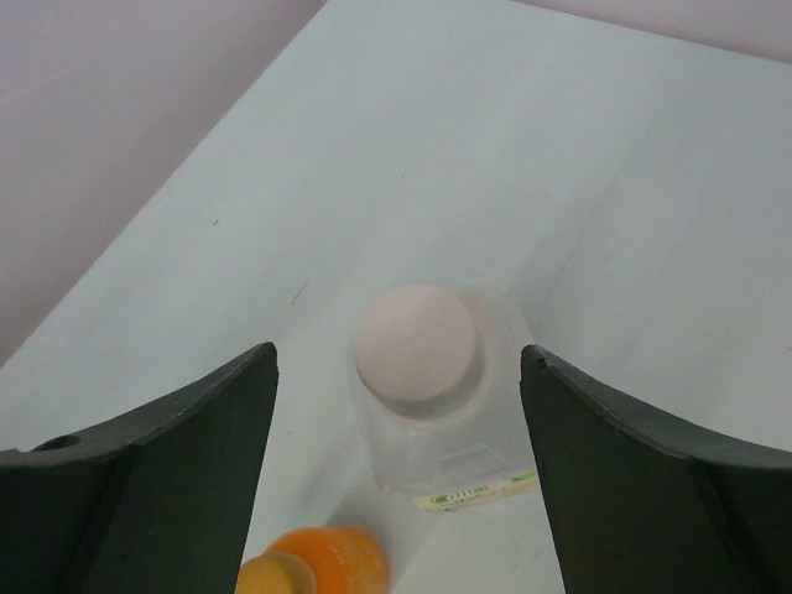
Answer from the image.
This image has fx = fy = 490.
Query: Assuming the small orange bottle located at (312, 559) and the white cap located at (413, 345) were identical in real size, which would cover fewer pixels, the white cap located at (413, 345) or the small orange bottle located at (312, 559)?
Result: the small orange bottle
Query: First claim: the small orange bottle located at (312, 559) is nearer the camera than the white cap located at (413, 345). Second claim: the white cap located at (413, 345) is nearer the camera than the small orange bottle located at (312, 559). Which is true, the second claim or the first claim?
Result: the second claim
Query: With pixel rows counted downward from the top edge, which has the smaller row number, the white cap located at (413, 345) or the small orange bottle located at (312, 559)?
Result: the white cap
